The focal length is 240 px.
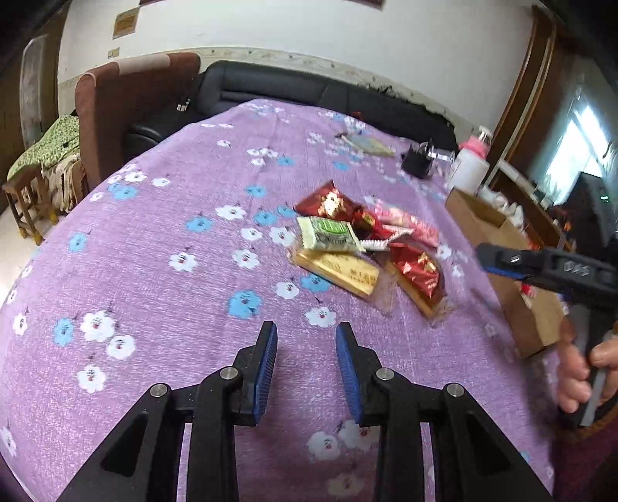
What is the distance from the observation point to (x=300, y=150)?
13.84 inches

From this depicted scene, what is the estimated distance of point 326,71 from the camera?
1.220m

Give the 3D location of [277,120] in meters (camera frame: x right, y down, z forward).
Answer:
(-0.060, -0.319, 0.447)

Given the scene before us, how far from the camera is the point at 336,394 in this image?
0.129 meters

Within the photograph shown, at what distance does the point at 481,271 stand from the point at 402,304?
0.180m

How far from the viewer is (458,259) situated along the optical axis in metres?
0.263

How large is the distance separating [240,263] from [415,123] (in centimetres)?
162.4

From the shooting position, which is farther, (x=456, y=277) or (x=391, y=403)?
(x=456, y=277)

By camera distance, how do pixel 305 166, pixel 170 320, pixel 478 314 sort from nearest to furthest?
pixel 170 320, pixel 478 314, pixel 305 166

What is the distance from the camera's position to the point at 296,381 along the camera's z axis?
5.08 inches

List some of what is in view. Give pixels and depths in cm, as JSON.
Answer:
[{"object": "long gold rectangular packet", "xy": [340, 273], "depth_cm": 18.4}, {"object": "worktop", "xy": [162, 240], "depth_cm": 16.7}]

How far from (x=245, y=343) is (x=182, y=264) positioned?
7.6 centimetres

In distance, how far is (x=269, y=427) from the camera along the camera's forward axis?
0.106 m

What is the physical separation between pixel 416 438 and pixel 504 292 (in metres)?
0.294

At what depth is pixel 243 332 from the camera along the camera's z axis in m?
0.142

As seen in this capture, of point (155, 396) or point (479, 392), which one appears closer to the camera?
point (155, 396)

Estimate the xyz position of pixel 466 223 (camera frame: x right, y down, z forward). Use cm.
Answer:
(25.7, -6.9, 30.9)

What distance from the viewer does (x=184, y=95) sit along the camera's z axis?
1.138 m
